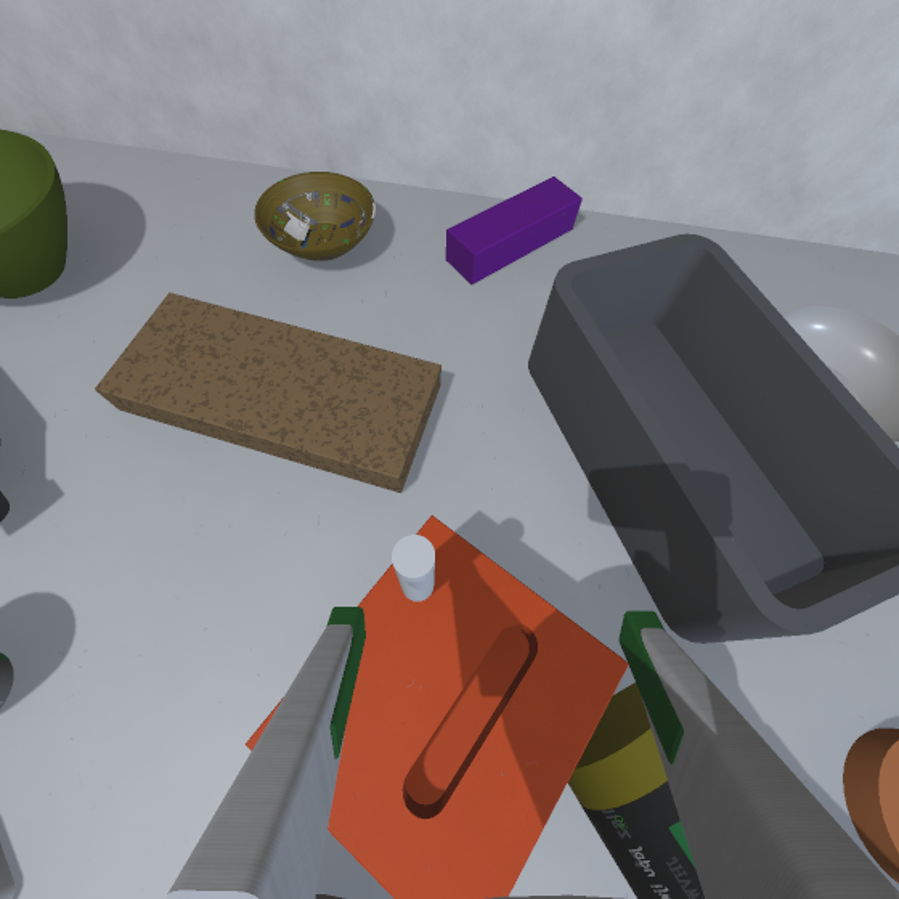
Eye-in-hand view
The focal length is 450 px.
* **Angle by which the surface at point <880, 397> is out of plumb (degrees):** 58°
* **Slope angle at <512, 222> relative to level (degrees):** 1°
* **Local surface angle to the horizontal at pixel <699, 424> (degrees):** 0°
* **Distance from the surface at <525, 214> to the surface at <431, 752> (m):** 0.342 metres
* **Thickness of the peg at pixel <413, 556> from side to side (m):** 0.013 metres
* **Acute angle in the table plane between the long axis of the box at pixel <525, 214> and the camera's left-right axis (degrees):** 38°
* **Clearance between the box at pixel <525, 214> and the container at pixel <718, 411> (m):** 0.074 metres
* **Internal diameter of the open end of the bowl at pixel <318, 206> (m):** 0.083 metres
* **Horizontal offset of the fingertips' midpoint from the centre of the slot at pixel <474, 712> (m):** 0.024 metres
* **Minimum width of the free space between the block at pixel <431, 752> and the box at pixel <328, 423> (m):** 0.038 metres
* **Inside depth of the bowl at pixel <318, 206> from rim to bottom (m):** 0.027 metres
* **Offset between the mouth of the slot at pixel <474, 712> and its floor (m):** 0.017 metres
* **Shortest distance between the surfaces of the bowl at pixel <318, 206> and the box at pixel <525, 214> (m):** 0.053 metres
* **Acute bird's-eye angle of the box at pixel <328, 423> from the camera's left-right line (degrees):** 16°
